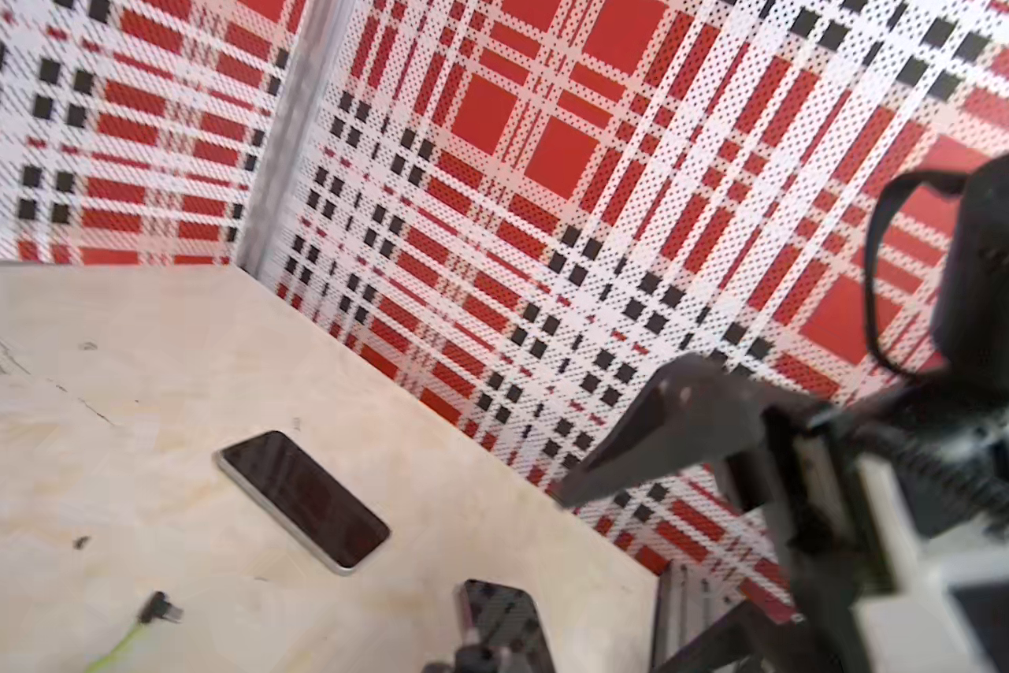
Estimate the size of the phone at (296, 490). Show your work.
True size ≈ 14.6 cm
Edge pixels: (243, 441), (367, 556)
Size in pixels = √((367 - 243)² + (556 - 441)²) = 169 px
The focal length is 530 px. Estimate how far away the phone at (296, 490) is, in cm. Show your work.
Distance from the camera = focal length × true size / size in pixels = 530 × 14.6 / 169 = 45.8 cm
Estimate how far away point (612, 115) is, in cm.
61.9
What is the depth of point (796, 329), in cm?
58.8
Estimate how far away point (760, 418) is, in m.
0.19
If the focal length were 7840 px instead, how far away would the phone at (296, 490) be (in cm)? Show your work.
Distance from the camera = focal length × true size / size in pixels = 7840 × 14.6 / 169 = 677.3 cm
